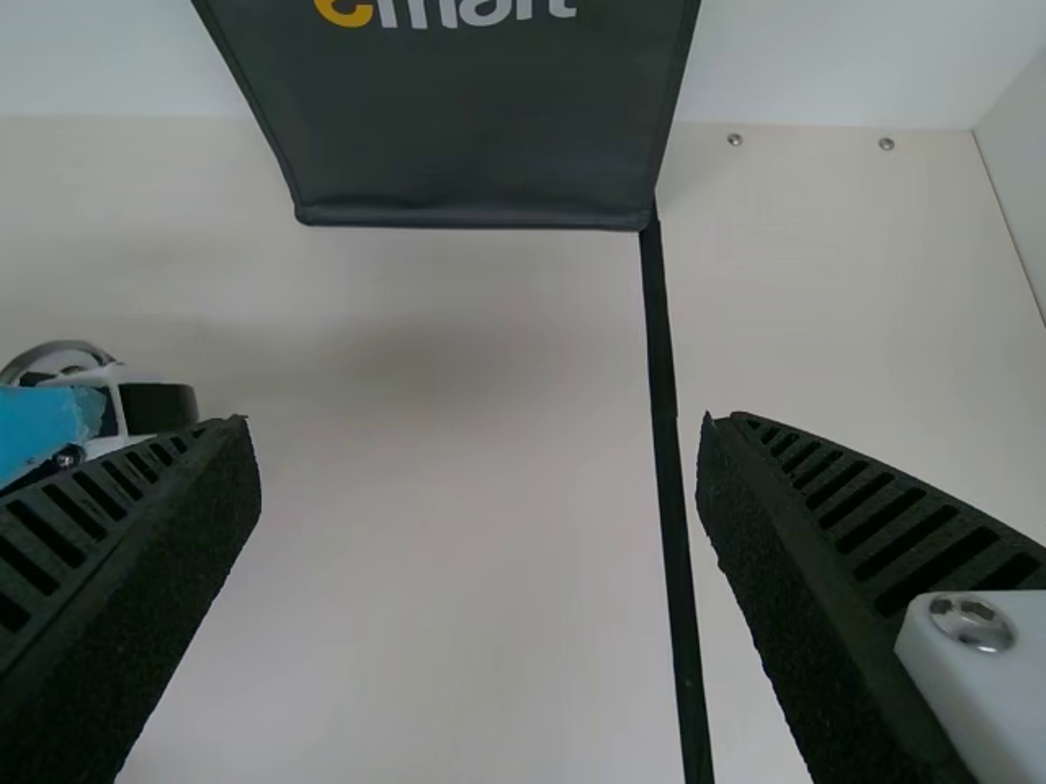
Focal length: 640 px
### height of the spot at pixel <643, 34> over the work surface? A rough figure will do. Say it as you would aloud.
Seven inches.

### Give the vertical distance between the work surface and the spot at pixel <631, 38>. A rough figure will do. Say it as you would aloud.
Seven inches.

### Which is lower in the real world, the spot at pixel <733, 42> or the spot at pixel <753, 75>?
The spot at pixel <753, 75>.

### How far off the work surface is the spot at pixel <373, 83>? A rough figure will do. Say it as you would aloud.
Six inches.

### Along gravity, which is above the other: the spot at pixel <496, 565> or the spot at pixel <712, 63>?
The spot at pixel <712, 63>.

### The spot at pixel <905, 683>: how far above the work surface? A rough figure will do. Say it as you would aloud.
Fourteen inches.

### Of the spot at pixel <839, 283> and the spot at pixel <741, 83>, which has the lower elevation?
The spot at pixel <839, 283>.

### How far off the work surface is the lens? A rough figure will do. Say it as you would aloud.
Seventeen inches.

